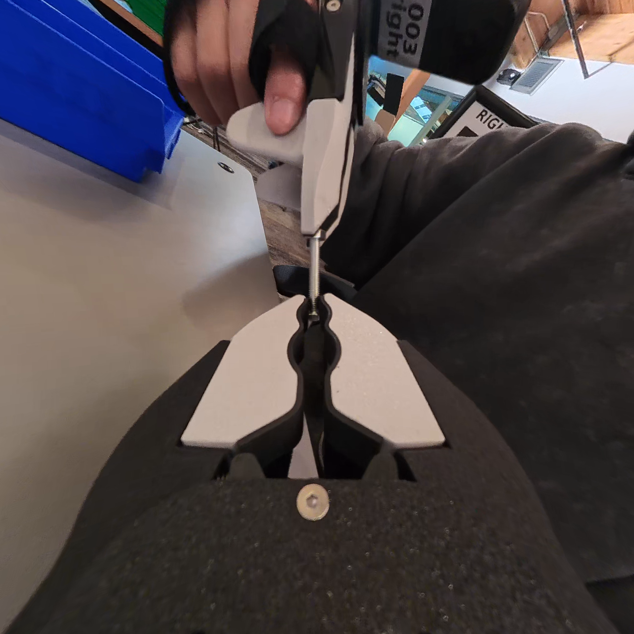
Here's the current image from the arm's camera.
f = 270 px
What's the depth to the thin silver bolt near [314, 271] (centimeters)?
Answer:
It's about 13.4 centimeters away.
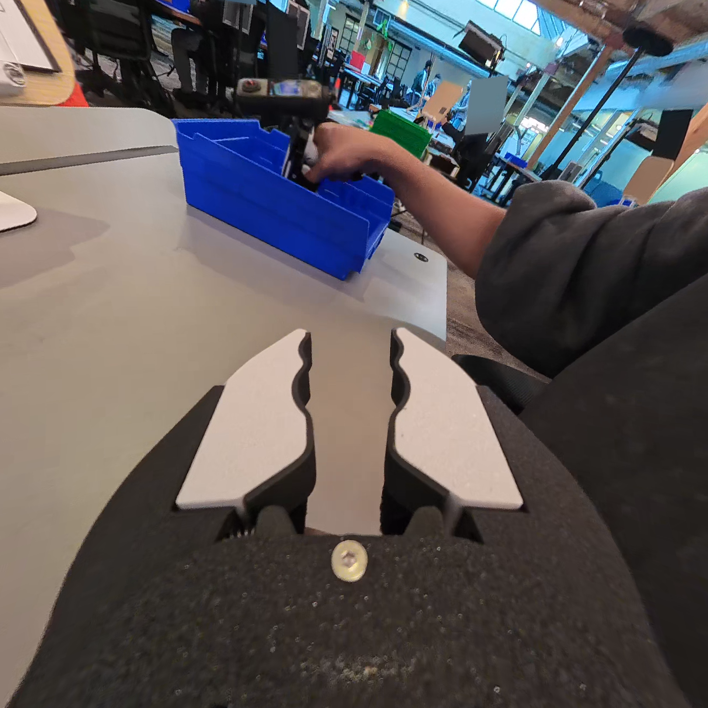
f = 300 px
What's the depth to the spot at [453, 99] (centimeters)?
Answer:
It's about 201.7 centimeters away.
